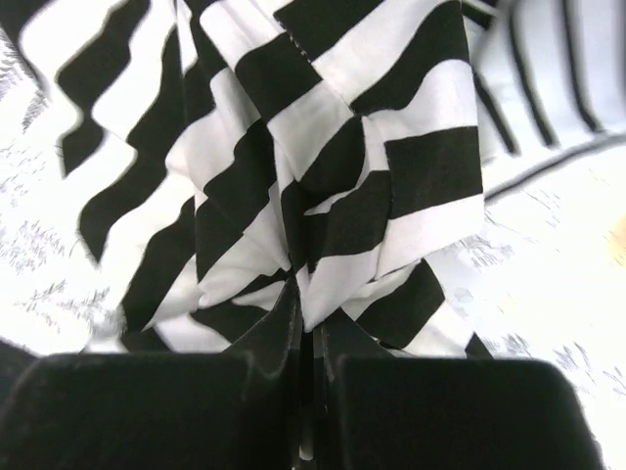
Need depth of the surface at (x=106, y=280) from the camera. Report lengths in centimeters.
22.5 cm.

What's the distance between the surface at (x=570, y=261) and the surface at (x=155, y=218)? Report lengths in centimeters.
21.9 cm.

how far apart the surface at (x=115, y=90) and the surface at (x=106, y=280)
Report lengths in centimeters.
11.2 cm.

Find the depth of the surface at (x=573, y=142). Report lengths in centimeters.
18.8 cm.

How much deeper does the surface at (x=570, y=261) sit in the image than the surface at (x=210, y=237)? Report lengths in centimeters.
5.4 cm.

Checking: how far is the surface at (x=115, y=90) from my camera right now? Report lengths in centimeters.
16.9 cm.

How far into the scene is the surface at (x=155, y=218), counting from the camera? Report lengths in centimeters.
19.1 cm.

